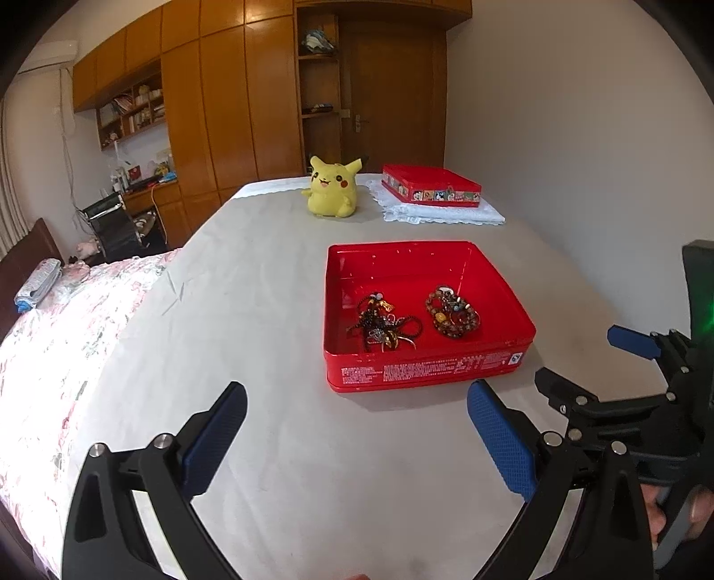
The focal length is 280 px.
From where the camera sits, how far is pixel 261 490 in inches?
8.16

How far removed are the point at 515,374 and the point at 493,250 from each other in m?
0.339

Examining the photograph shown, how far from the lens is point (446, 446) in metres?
0.241

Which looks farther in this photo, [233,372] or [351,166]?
[351,166]

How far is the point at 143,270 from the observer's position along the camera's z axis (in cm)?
114.6

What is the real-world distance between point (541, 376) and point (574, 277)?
51.5 cm

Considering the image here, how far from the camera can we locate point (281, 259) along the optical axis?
1.712 ft

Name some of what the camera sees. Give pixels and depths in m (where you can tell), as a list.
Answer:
- open red tin box (423, 370): 0.279 m
- floral quilt (58, 339)
- white lace cloth (446, 213)
- yellow Pikachu plush (332, 189): 0.605 m

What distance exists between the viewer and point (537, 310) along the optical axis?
39.3 centimetres

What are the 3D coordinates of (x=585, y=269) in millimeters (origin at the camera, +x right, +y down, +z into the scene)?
(1037, -154, 910)

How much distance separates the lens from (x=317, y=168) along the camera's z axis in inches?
23.96

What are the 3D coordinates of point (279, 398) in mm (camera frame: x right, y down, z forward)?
(-88, 109, 291)

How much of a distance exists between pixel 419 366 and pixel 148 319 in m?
0.461

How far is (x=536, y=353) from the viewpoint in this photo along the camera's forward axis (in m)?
0.323

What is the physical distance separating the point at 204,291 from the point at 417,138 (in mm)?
2569

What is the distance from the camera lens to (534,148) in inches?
42.62

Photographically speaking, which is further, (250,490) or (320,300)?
(320,300)

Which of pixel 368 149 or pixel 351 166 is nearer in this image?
pixel 351 166
